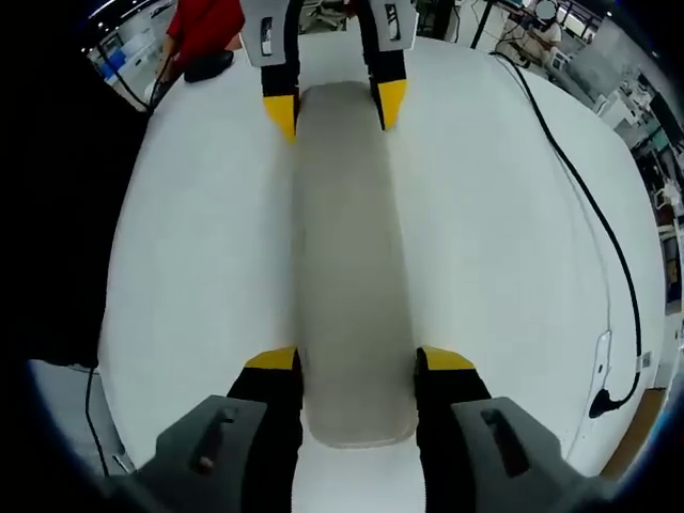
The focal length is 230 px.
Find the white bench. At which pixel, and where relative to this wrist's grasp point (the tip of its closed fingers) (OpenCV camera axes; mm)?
[192,235], offset (-132, -67, 10)

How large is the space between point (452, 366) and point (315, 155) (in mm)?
123

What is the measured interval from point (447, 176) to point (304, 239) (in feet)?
0.371

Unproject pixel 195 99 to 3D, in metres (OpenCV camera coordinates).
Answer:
(-0.204, -0.193, 0.186)

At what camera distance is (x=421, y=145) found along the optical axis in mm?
156

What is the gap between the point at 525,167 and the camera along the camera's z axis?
0.155 meters

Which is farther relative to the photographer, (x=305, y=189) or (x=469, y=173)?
(x=469, y=173)

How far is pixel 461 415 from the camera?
5.0 centimetres

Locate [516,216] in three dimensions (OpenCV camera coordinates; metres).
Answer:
(0.127, -0.027, 0.142)

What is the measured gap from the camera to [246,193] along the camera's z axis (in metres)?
0.145

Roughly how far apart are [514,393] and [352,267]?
153 mm

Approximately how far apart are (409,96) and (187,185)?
216mm

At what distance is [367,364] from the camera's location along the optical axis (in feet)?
0.288

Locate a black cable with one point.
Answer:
(610, 233)

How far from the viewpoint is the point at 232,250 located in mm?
134

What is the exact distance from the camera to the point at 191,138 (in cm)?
16.5

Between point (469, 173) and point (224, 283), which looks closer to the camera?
point (224, 283)

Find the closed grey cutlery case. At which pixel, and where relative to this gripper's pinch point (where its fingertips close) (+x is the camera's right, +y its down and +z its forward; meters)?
[351,257], offset (-0.013, -0.053, -0.028)

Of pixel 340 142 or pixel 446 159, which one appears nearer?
pixel 340 142

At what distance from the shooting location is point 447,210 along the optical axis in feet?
0.466
